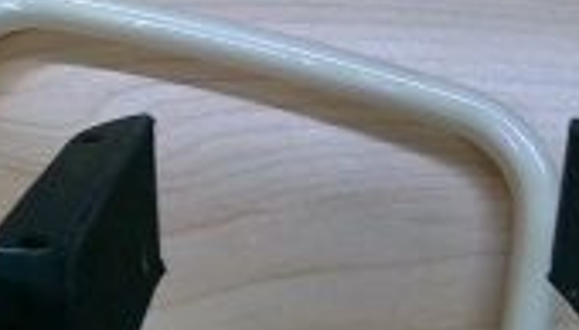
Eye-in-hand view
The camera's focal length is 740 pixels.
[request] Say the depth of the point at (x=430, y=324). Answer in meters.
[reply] 0.171 m
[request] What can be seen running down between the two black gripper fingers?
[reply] A pale, glossy bent tube
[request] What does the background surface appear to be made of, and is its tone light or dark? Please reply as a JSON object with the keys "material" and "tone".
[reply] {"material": "wood", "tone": "light"}
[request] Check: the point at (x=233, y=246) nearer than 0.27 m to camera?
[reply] yes
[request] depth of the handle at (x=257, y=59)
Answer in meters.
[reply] 0.184 m
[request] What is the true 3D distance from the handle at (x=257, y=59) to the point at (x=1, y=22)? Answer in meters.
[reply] 0.065 m
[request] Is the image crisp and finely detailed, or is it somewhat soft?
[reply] Somewhat soft
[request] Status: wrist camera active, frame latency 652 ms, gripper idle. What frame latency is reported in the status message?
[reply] 652 ms
